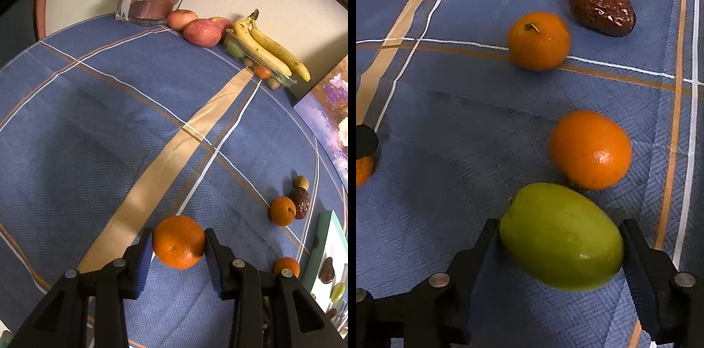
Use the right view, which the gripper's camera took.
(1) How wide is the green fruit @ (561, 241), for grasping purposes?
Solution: About 4.9 centimeters across.
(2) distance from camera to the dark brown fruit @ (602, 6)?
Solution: It's roughly 14.5 centimeters from the lens.
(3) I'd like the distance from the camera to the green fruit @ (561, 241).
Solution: Close to 9.5 centimeters.
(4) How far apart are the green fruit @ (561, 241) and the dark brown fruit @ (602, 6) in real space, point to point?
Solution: Straight line: 12.6 centimeters.
